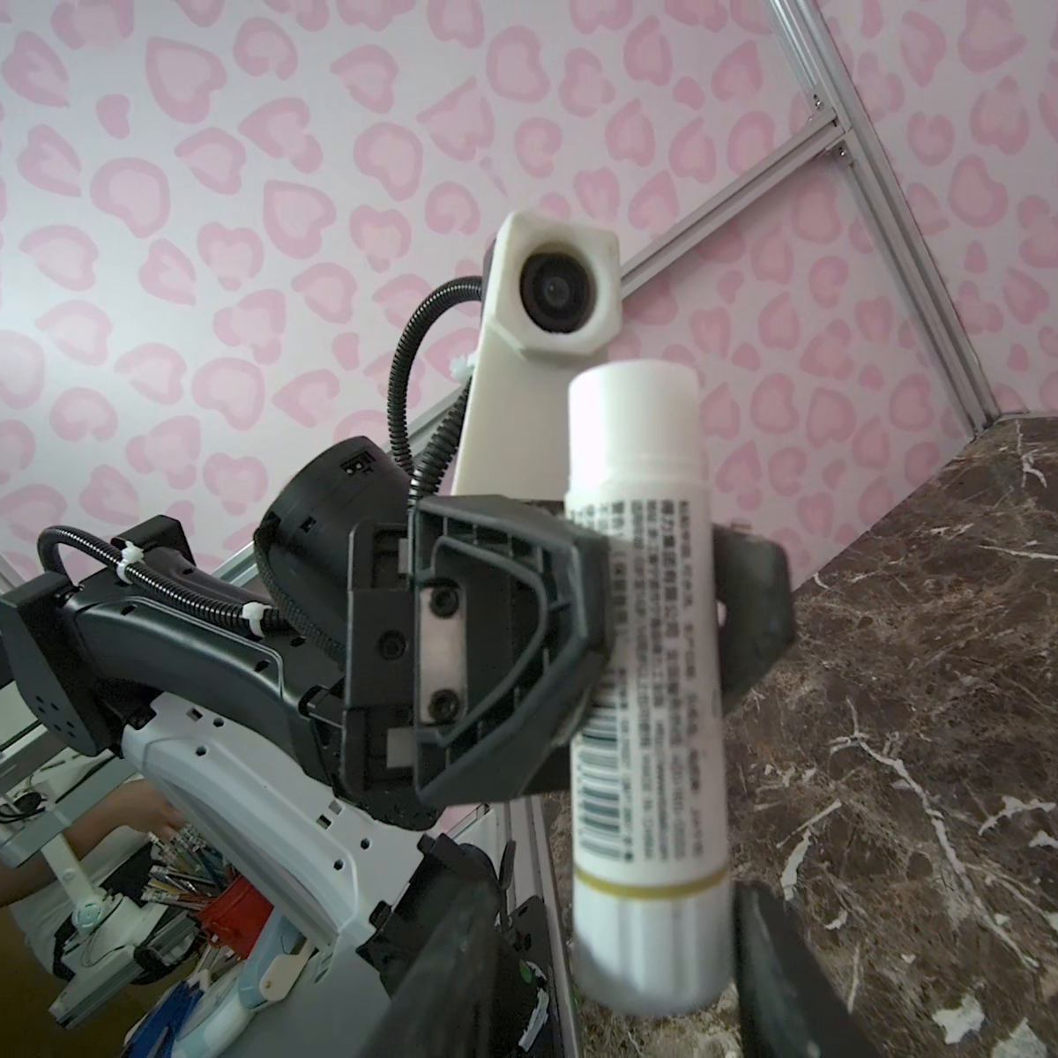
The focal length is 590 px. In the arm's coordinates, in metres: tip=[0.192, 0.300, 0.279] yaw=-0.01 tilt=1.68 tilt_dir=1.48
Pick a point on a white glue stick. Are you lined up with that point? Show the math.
White glue stick: at (632, 439)
Going straight down, the gripper lands at: (602, 869)
Gap right in the picture: about 0.038 m
Gap up in the picture: about 0.021 m
Picture right, in the arm's axes = (cos(yaw), sin(yaw)) = (cos(-0.01), sin(-0.01)) = (1.000, -0.010)
Picture up, in the arm's axes = (-sin(yaw), cos(yaw)) = (0.010, 1.000)
Move = gap right * picture right + gap up * picture up = 0.038 * (1.000, -0.010) + 0.021 * (0.010, 1.000) = (0.038, 0.021) m
New position = tip + move = (0.192, 0.300) + (0.038, 0.021) = (0.230, 0.321) m
Distance to move = sqrt(0.038^2 + 0.021^2) = 0.043 m
Lined up (within 0.02 m)? 0.043 >= 0.02, so no
